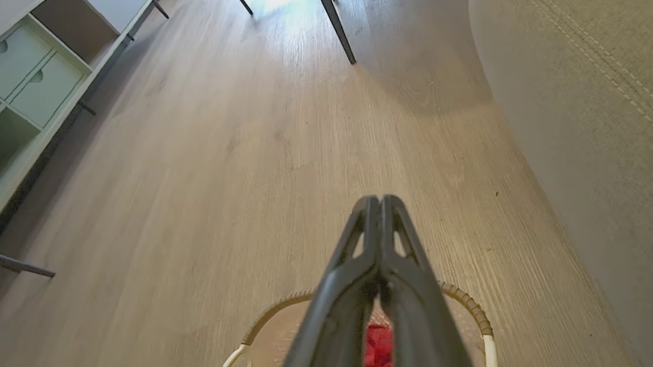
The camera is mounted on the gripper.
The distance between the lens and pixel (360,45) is 1083 millimetres.
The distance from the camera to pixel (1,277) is 1457 millimetres.
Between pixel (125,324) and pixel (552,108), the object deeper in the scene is pixel (125,324).
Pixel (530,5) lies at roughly 291 millimetres from the camera.
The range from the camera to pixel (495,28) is 364 millimetres.
